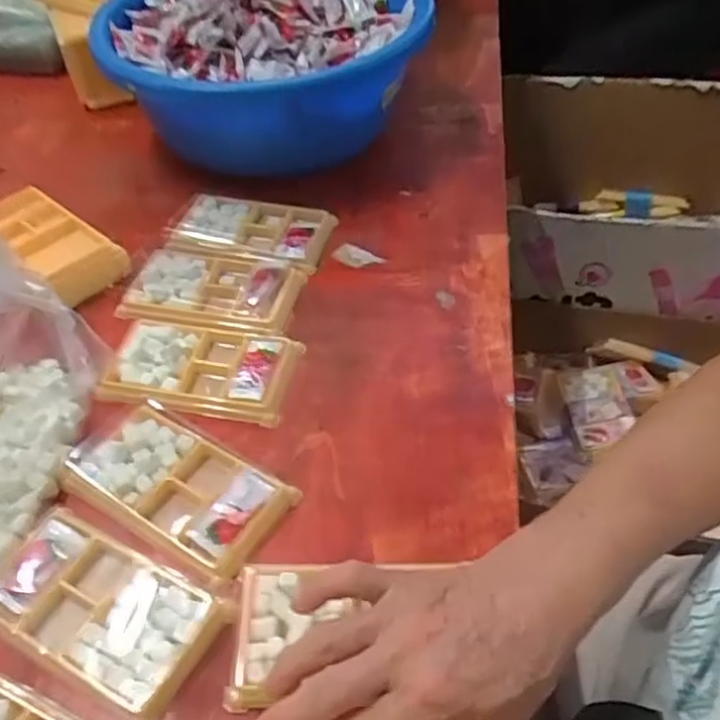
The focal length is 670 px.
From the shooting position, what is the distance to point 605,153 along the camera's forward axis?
3.611 feet

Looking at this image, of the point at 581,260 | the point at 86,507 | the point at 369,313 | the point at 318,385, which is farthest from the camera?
the point at 581,260

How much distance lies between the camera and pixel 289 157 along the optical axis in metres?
0.667

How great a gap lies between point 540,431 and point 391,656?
56.5cm

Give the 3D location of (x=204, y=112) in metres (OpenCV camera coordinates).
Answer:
(-0.137, -0.216, 0.602)

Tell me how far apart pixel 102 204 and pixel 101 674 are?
0.431 metres

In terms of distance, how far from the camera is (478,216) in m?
0.640

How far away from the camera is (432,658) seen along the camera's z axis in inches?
11.15

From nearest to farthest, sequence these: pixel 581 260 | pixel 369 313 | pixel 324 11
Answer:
pixel 369 313
pixel 324 11
pixel 581 260

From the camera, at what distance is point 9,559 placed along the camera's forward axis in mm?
393

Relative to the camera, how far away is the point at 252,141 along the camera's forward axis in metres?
0.639

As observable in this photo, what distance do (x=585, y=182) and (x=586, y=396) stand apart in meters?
0.466

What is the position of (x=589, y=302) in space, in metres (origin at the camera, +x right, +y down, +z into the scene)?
(0.299, -0.073, 0.895)

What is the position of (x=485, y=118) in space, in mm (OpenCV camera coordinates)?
(138, -265, 767)

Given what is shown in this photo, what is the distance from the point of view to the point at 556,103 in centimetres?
105.5

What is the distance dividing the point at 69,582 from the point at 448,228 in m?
0.426

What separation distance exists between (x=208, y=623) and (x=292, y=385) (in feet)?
0.591

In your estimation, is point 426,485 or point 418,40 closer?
point 426,485

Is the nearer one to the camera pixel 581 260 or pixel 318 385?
pixel 318 385

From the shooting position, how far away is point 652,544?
0.332 m

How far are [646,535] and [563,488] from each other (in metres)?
0.435

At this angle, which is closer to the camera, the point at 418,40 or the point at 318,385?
the point at 318,385

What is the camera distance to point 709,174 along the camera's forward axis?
111.3 centimetres
